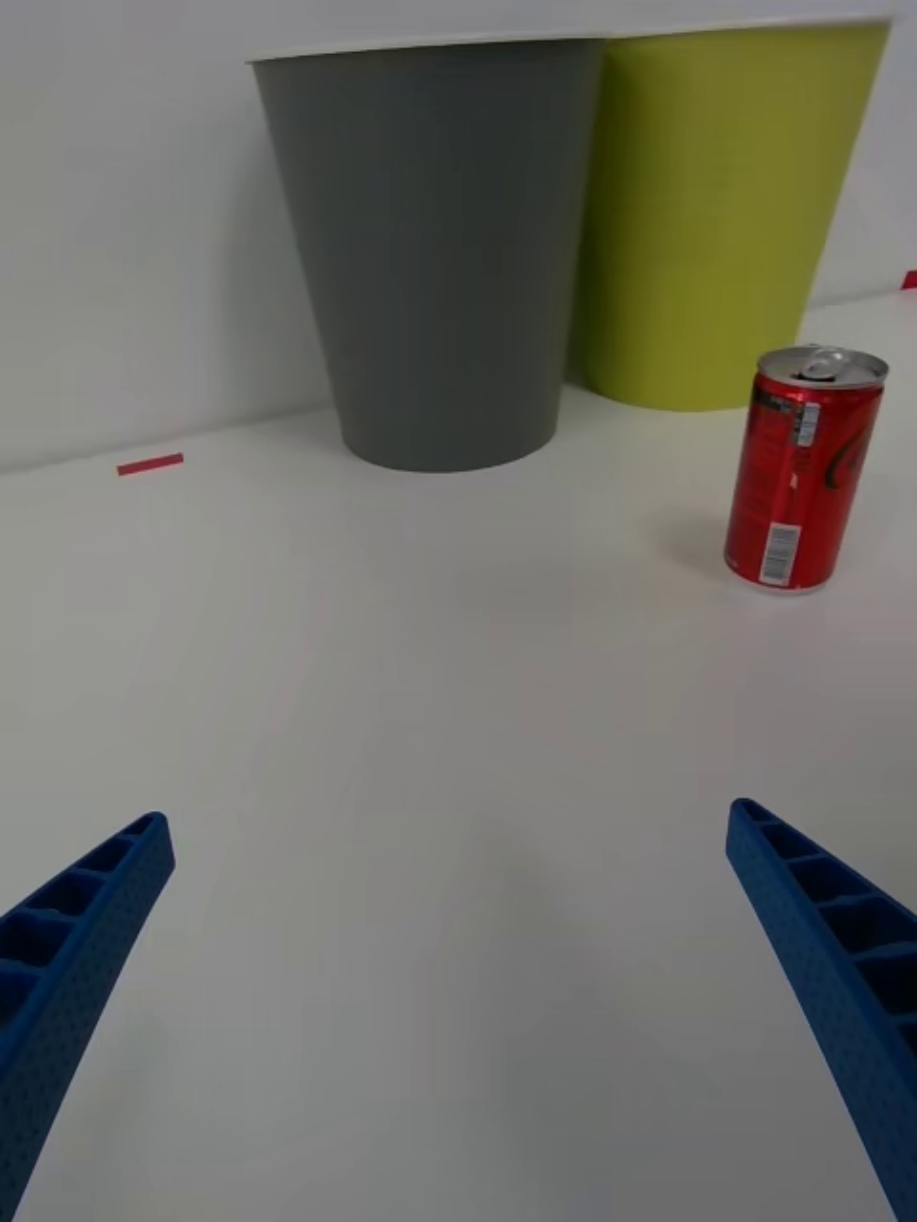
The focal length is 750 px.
Longest visible extent of the small red can at pixel (805,466), in inches?
4.3 inches.
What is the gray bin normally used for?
It is normally used for holding trash or other items to be collected.
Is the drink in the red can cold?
I can't tell its temperature from a photo.
Confirm or deny: the small red can at pixel (805,466) is wider than 3 inches.
No.
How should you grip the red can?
I should grip it gently around its sides and keep it upright, so I don't dent it or spill anything inside.
